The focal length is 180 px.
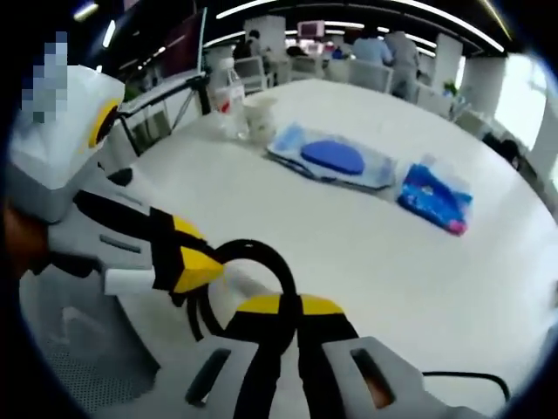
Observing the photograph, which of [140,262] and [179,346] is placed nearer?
[140,262]

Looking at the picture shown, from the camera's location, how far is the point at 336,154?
291 millimetres

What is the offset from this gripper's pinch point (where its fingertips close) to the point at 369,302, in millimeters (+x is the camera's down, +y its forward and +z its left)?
(33, 26, -69)

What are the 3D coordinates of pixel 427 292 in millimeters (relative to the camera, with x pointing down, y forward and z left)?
(90, 149, -158)

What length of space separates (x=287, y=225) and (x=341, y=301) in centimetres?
10.6

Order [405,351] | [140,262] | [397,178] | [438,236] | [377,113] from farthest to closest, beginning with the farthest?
[377,113] > [397,178] > [438,236] > [405,351] > [140,262]

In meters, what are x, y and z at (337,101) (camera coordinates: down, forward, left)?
(-0.388, 0.544, -0.176)

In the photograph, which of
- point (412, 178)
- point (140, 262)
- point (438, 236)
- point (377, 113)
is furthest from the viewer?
point (377, 113)

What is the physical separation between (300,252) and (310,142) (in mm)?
215

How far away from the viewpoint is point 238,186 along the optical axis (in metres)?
0.265

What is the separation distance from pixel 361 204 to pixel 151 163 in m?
0.450

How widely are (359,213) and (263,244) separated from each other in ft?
0.460

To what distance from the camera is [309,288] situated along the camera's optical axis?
0.168 meters

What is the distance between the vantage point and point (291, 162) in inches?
11.23

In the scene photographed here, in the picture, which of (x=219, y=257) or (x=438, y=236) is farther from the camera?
(x=438, y=236)

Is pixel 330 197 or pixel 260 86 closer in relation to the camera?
pixel 330 197

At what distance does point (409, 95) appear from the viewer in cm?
167.8

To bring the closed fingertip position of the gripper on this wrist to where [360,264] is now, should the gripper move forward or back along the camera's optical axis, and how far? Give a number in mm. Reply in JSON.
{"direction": "forward", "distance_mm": 54}

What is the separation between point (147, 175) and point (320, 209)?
35.8 centimetres

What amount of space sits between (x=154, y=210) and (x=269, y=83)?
2708mm

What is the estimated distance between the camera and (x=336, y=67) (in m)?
3.255

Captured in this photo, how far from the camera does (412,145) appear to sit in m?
0.354

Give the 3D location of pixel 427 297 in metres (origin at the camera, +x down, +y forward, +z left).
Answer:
(0.094, 0.146, -0.156)

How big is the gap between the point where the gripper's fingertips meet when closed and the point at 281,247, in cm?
7.6

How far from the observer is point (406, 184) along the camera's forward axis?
23.3 centimetres

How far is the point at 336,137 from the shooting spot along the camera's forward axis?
0.330 meters

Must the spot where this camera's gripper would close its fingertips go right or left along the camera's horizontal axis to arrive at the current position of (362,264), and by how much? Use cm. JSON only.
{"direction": "right", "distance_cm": 6.9}
